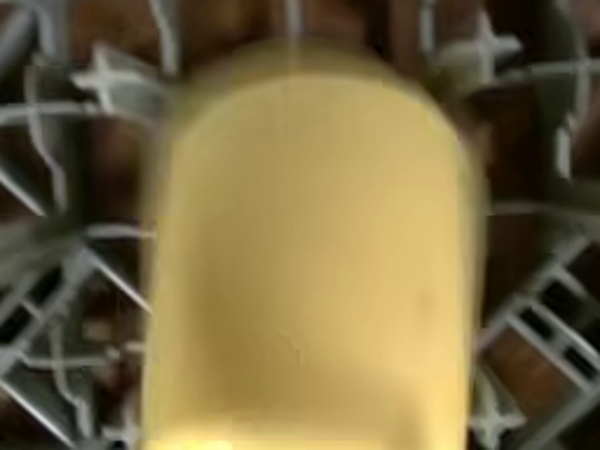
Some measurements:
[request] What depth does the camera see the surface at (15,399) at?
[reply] approx. 17.7 cm
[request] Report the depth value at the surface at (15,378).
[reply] approx. 17.4 cm
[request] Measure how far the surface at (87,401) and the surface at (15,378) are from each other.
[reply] approx. 1.9 cm
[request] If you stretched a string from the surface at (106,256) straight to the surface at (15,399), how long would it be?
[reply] approx. 4.4 cm
